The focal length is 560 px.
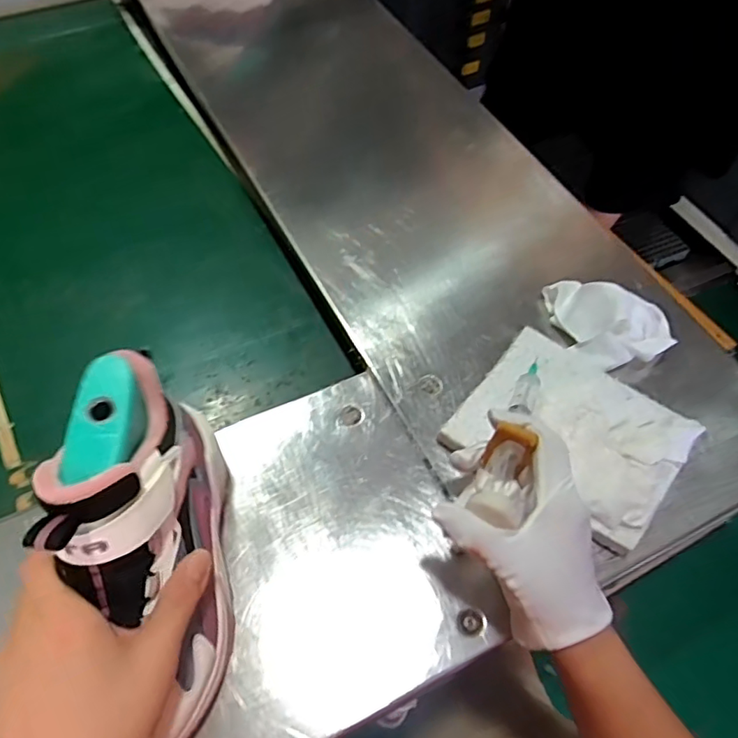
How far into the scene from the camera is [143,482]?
0.283 metres

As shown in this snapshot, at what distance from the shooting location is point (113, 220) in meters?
0.616

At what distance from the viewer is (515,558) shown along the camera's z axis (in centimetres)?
31.4

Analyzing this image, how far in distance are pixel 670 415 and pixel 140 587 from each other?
39.6 cm

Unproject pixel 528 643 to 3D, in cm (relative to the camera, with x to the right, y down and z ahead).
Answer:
(10.0, 17.2, 33.3)

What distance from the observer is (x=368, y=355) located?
49.0cm

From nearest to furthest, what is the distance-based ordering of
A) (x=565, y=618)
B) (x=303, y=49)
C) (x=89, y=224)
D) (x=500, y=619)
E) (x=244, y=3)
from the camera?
(x=565, y=618) < (x=500, y=619) < (x=89, y=224) < (x=244, y=3) < (x=303, y=49)

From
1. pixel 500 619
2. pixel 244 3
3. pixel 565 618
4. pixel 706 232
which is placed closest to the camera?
pixel 565 618

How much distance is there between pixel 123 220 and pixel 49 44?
460 millimetres

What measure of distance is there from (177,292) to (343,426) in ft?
0.807

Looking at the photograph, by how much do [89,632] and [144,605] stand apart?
36 millimetres

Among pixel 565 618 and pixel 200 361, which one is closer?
pixel 565 618

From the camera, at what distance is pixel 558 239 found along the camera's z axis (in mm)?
621

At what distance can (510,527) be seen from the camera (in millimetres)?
314

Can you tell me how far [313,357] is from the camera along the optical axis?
0.526 m

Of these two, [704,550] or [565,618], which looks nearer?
[565,618]

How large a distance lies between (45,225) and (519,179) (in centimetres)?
51.9

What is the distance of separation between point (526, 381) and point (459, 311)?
0.435 feet

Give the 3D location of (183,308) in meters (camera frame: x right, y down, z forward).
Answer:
(-0.185, -0.057, 0.568)

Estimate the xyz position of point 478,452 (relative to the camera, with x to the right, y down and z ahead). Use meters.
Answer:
(0.074, 0.058, 0.377)

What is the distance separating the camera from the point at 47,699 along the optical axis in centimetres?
23.5

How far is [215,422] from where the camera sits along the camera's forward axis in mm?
486
